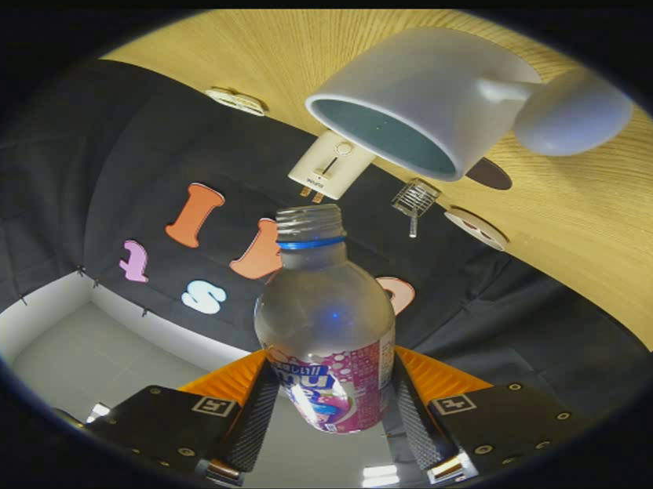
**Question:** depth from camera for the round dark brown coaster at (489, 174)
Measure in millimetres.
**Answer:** The round dark brown coaster at (489, 174) sits about 259 millimetres away.

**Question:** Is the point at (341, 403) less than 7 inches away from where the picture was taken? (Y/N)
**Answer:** Y

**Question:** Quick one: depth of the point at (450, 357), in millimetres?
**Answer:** Around 1133 millimetres.

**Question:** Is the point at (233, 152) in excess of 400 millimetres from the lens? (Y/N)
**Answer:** Y

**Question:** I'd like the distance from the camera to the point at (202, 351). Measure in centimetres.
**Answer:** It's about 134.8 centimetres away.

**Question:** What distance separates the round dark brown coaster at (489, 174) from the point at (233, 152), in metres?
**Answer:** Around 0.738 metres.

